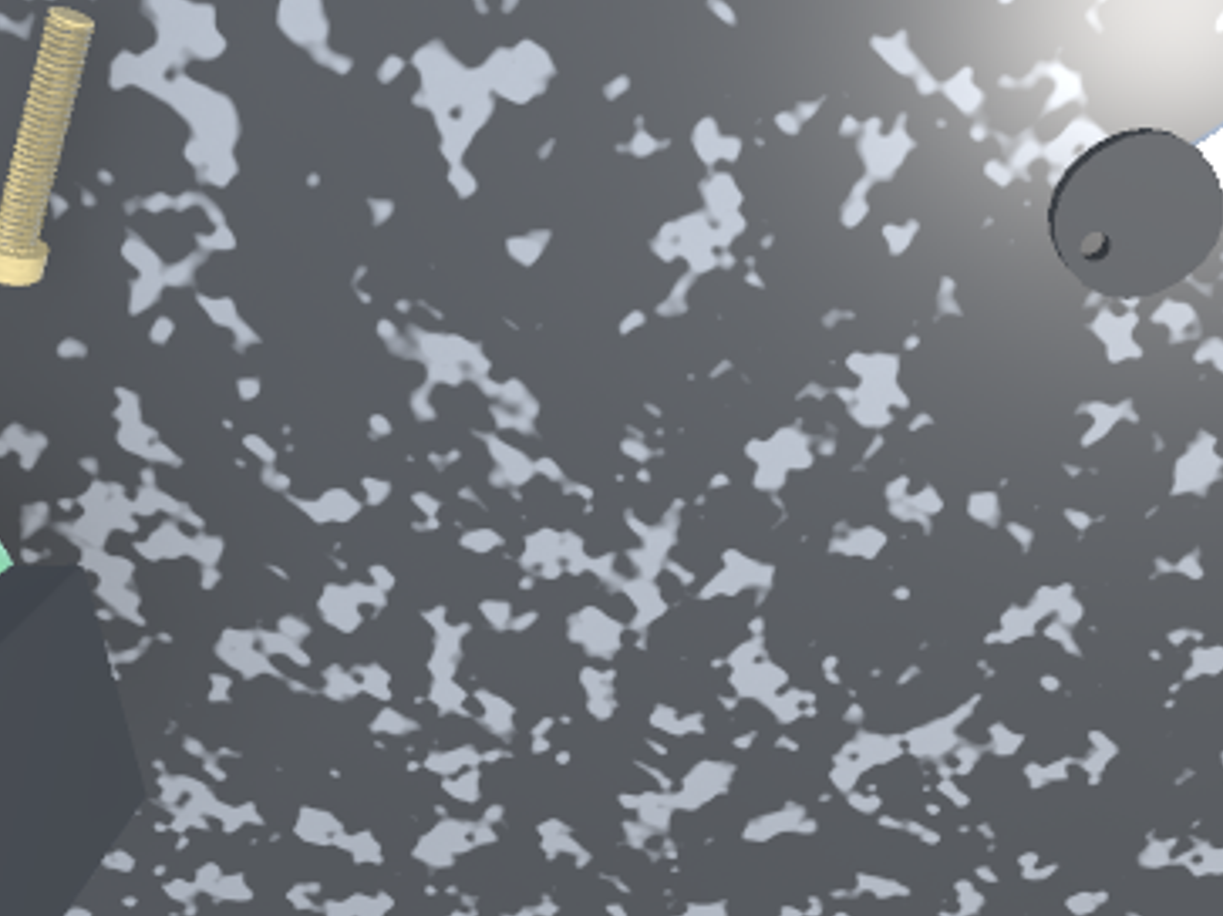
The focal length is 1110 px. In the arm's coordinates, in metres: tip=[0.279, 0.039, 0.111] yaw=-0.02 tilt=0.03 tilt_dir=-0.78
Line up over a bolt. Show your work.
Bolt: pixel (35, 153)
Going straight down, the gripper lands at: (743, 355)
Gap right in the picture ≈ -0.088 m
Gap up in the picture ≈ 0.031 m
Picture right, in the arm's axes = (cos(yaw), sin(yaw)) = (cos(-0.02), sin(-0.02)) = (1.000, -0.020)
Picture up, in the arm's axes = (-sin(yaw), cos(yaw)) = (0.020, 1.000)
Move = gap right × picture right + gap up × picture up = -0.088 × (1.000, -0.020) + 0.031 × (0.020, 1.000) = (-0.087, 0.033) m
Target = tip + move = (0.279, 0.039) + (-0.087, 0.033) = (0.192, 0.072) m
Distance to move = √((-0.087)² + 0.033²) = 0.093 m
Lined up before moving (within 0.02 m)? 0.093 ≥ 0.02, so no
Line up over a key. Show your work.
Key: pixel (1177, 186)
Going straight down, the gripper lands at: (743, 355)
Gap right in the picture ≈ 0.057 m
Gap up in the picture ≈ 0.024 m
Picture right, in the arm's axes = (cos(yaw), sin(yaw)) = (cos(-0.02), sin(-0.02)) = (1.000, -0.020)
Picture up, in the arm's axes = (-sin(yaw), cos(yaw)) = (0.020, 1.000)
Move = gap right × picture right + gap up × picture up = 0.057 × (1.000, -0.020) + 0.024 × (0.020, 1.000) = (0.057, 0.023) m
Target = tip + move = (0.279, 0.039) + (0.057, 0.023) = (0.336, 0.062) m
Distance to move = √(0.057² + 0.023²) = 0.061 m
Lined up before moving (within 0.02 m)? 0.061 ≥ 0.02, so no
